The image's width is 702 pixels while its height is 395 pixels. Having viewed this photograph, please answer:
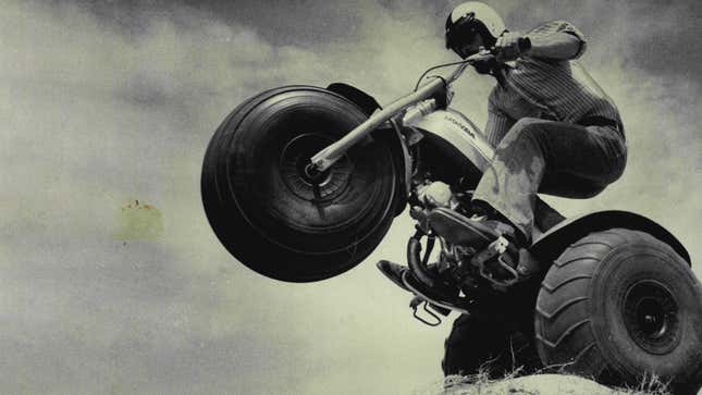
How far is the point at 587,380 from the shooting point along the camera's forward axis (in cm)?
512

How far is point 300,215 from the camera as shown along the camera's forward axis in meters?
5.35

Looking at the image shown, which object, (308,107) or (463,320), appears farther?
(463,320)

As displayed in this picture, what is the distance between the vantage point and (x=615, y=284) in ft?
17.9

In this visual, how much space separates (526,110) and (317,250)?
209 cm

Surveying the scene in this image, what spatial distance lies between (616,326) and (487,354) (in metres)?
1.40

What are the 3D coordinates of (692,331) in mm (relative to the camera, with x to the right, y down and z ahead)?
(2292, 898, 5551)

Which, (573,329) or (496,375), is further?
(496,375)

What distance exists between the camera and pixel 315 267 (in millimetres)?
5477

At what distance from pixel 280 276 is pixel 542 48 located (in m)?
2.47

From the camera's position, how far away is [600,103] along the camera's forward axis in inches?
241

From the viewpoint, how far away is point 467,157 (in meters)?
5.86

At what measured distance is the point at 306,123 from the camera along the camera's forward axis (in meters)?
5.48

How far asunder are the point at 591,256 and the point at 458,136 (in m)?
1.24

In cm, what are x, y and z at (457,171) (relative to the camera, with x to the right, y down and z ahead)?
(76, -19, 592)

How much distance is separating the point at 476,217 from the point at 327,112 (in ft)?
4.09

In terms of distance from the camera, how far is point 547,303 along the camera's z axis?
5.40 metres

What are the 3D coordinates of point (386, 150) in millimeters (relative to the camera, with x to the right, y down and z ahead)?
(247, -322, 5695)

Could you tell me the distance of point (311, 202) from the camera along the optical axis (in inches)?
213

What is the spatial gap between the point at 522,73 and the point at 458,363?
2.34 metres

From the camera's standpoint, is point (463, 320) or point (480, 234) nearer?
point (480, 234)
